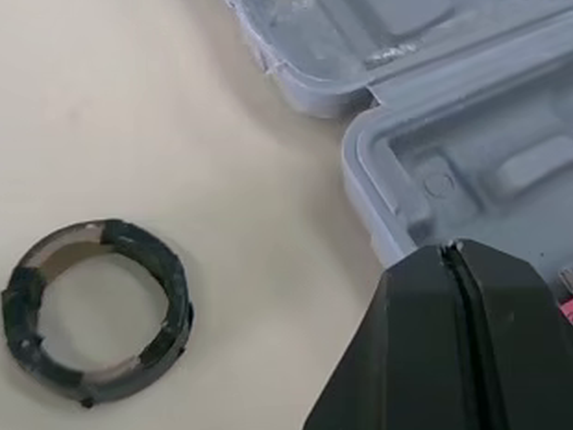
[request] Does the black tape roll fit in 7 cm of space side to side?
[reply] yes
